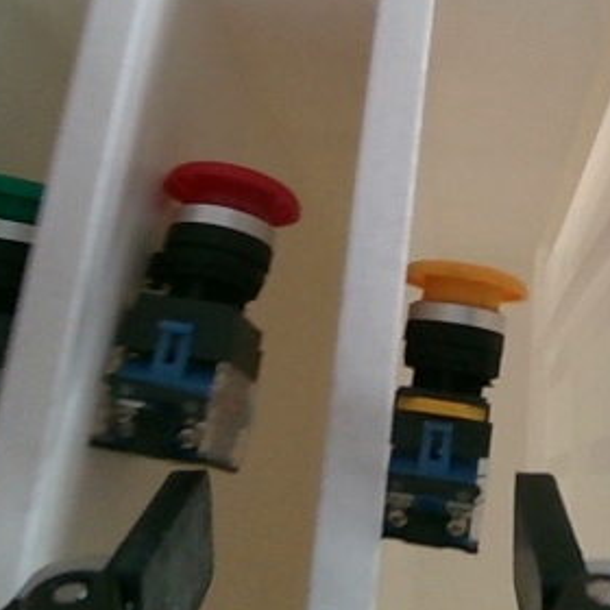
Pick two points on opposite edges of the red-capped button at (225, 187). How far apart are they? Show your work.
Actual span: about 3.7 cm
Opposite edges: (170, 173), (299, 206)
Span in the image = sqrt((299 - 170)^2 + (206 - 173)^2) = 133 px
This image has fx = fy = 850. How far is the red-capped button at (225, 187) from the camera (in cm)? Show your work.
Depth = focal length * actual span / span in the image = 850 * 3.7 / 133 = 23.6 cm
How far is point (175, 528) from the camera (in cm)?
13.5
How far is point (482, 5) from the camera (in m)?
0.244
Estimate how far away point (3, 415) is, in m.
0.170
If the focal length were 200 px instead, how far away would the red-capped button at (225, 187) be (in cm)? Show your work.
Depth = focal length * actual span / span in the image = 200 * 3.7 / 133 = 5.6 cm
